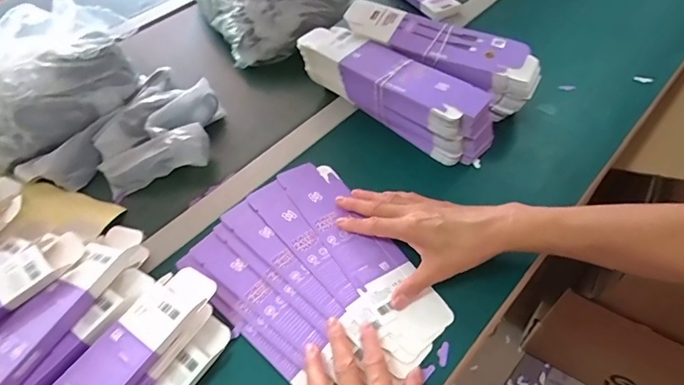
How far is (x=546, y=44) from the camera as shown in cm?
127.6

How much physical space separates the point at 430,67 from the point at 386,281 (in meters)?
0.277

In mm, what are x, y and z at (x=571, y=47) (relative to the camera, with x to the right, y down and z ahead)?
(673, -425, 1288)

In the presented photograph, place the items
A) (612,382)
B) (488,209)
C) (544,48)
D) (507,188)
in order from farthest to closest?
(544,48), (612,382), (507,188), (488,209)

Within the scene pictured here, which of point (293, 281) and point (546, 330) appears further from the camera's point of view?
point (546, 330)

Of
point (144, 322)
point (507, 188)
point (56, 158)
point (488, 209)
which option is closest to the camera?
point (144, 322)

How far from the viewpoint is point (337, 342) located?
384 millimetres

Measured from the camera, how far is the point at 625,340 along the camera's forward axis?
814 millimetres

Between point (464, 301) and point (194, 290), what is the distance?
0.838ft

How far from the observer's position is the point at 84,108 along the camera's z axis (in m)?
0.576

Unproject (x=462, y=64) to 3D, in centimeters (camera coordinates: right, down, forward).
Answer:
(14.9, -15.9, 54.5)

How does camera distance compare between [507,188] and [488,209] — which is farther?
[507,188]

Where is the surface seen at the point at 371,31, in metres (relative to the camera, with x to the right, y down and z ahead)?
(0.039, -0.215, 0.585)

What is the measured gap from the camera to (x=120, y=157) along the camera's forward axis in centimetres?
55.7

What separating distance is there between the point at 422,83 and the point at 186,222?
320 millimetres

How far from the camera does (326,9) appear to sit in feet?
2.245

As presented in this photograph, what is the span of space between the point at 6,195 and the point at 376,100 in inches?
18.00

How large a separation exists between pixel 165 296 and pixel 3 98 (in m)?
0.345

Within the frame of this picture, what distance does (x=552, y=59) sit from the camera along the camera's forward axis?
131.9 cm

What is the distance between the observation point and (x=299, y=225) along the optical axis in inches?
19.10

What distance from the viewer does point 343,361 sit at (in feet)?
1.205

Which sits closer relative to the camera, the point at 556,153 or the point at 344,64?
the point at 344,64

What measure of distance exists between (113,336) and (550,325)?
2.856 feet
